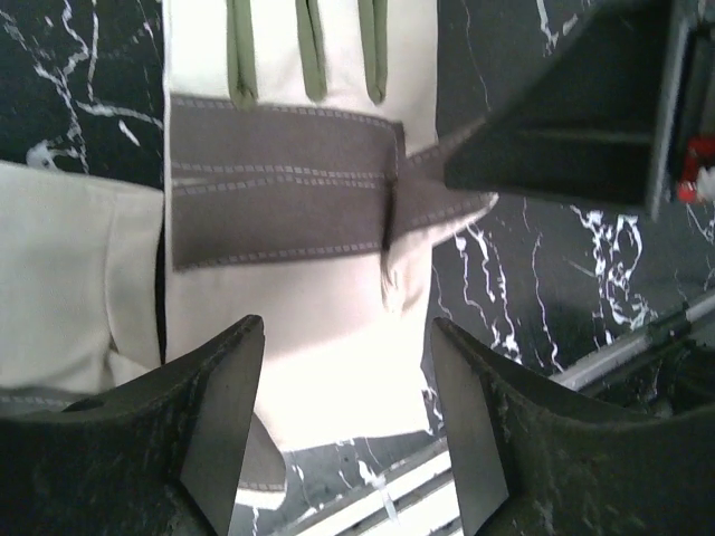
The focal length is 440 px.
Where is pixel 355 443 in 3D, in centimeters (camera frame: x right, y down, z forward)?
(0.4, 9.0, 22.8)

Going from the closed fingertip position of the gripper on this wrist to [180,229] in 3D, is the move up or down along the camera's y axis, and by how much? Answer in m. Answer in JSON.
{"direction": "up", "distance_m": 0.037}

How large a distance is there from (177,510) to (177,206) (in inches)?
5.43

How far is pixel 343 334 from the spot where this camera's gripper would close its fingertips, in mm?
63

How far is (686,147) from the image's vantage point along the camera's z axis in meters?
0.130

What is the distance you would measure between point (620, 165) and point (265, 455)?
0.171 metres

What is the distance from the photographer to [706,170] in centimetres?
12.5

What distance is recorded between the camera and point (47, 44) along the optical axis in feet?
0.585

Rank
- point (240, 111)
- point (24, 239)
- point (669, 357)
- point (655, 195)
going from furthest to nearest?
point (669, 357) > point (240, 111) > point (24, 239) > point (655, 195)

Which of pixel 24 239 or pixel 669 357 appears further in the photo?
pixel 669 357

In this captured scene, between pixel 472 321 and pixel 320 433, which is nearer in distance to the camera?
pixel 320 433

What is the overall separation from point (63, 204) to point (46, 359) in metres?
0.063

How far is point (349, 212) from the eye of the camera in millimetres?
214

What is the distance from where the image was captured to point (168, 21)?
187 mm

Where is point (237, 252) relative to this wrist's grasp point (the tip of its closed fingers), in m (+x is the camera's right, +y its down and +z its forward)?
(-0.050, -0.027, 0.048)

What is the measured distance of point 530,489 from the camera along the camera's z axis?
67mm

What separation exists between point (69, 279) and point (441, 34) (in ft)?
0.745

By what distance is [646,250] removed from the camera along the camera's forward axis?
1.013 feet

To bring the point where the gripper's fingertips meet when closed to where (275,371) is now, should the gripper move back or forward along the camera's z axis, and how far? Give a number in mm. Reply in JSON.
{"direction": "forward", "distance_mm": 53}

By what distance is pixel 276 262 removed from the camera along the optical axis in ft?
0.668

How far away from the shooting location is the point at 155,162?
193 millimetres

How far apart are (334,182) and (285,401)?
0.107 m

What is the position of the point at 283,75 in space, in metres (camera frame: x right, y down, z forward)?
(-0.031, -0.092, 0.204)

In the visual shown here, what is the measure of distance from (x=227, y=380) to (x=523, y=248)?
0.216m

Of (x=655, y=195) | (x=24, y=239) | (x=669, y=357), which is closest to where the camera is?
(x=655, y=195)

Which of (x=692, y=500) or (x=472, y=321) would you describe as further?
(x=472, y=321)

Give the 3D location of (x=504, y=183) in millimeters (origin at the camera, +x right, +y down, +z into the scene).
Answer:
(60, -34, 170)
